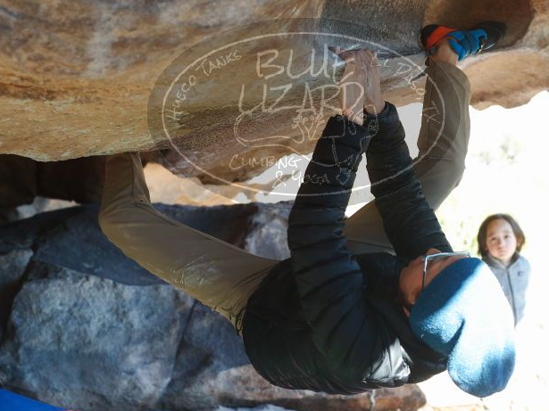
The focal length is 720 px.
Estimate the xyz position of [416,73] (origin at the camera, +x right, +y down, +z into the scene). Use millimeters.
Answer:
(534, -497, 2695)

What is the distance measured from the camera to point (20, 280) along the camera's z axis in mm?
3162

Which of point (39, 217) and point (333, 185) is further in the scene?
point (39, 217)

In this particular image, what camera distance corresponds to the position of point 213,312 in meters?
3.37

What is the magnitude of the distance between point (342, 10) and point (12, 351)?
6.43ft

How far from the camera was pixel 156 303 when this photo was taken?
327 centimetres

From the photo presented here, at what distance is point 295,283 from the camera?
1.96 meters

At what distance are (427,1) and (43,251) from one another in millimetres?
1957

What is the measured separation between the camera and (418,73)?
2.70 meters

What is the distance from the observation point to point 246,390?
3.31 meters

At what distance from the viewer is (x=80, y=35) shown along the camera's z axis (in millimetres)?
1482

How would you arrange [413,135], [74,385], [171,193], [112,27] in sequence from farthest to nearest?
[171,193] > [74,385] > [413,135] > [112,27]

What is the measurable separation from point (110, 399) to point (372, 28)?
189 centimetres

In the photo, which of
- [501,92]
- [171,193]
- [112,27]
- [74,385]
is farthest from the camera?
[171,193]

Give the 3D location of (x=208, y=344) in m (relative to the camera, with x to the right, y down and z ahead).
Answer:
(-0.30, 0.64, 3.33)

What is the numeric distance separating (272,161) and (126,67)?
4.62ft

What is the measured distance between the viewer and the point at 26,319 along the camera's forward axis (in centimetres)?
305

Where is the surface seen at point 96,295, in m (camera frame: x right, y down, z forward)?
(-0.77, 0.39, 3.17)

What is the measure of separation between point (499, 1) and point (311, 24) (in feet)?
3.93

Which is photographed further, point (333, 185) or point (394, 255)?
point (394, 255)

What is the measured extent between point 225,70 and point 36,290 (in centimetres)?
170

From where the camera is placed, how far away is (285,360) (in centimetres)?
194

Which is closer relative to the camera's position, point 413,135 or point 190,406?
point 413,135
